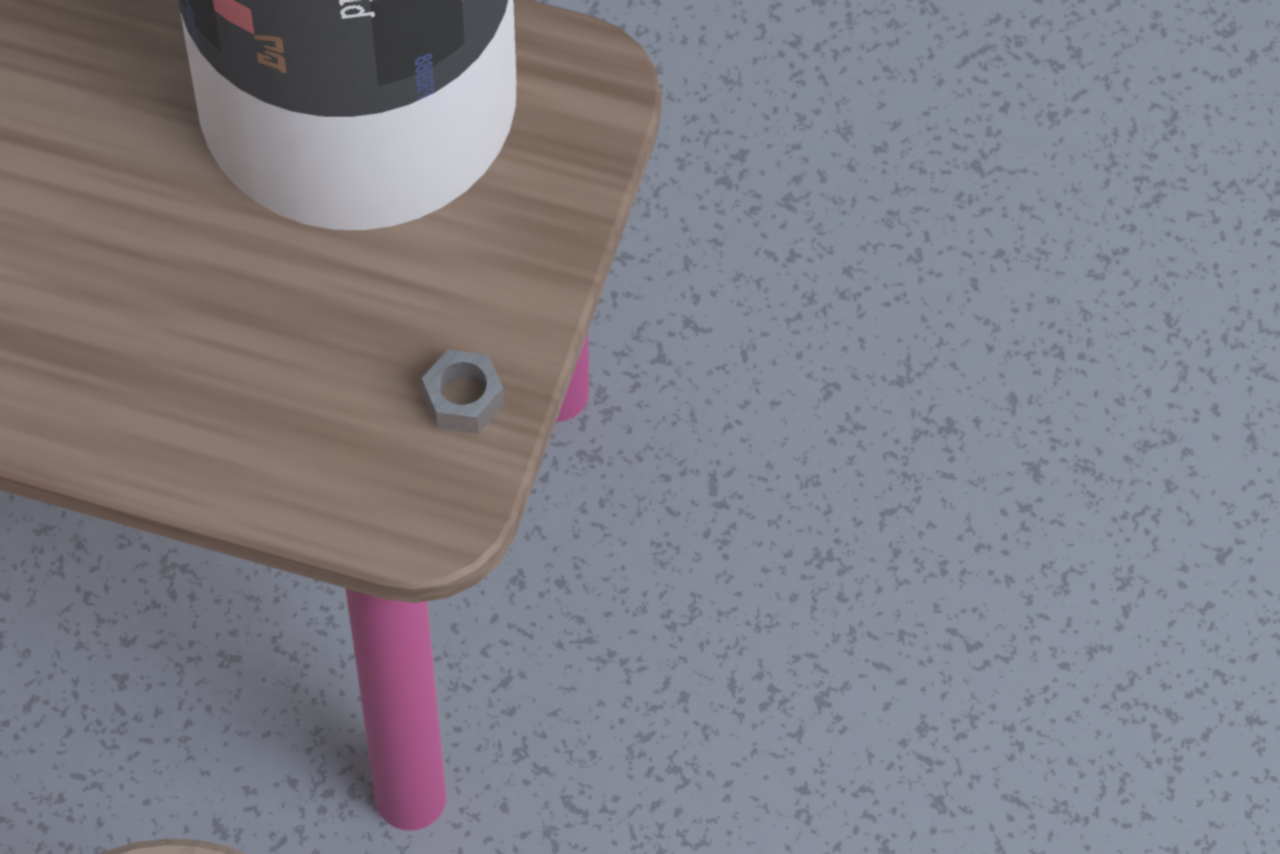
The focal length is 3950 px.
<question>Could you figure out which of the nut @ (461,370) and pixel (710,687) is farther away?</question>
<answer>pixel (710,687)</answer>
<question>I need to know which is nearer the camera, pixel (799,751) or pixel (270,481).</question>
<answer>pixel (270,481)</answer>
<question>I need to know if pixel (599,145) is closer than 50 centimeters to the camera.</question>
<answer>Nope.</answer>
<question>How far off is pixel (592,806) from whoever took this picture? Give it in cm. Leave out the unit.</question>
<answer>82.5</answer>
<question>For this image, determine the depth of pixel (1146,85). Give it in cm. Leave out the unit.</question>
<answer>90.6</answer>
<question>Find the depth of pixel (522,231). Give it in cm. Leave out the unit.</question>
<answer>73.0</answer>
